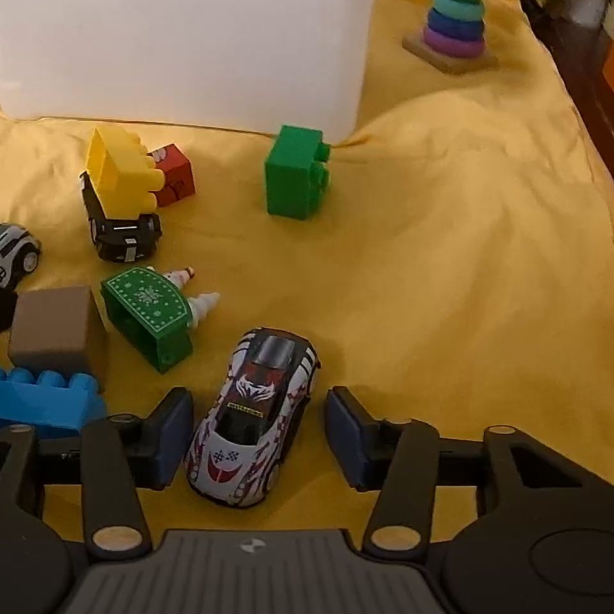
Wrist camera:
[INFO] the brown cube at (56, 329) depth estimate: 15.4 cm.
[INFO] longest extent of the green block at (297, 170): 4.3 cm.
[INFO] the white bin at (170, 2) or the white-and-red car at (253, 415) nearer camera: The white-and-red car.
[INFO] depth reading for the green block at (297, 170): 19.9 cm.
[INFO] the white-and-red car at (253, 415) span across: 2.8 cm.
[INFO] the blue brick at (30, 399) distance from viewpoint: 13.8 cm.
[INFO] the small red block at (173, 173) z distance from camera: 22.0 cm.
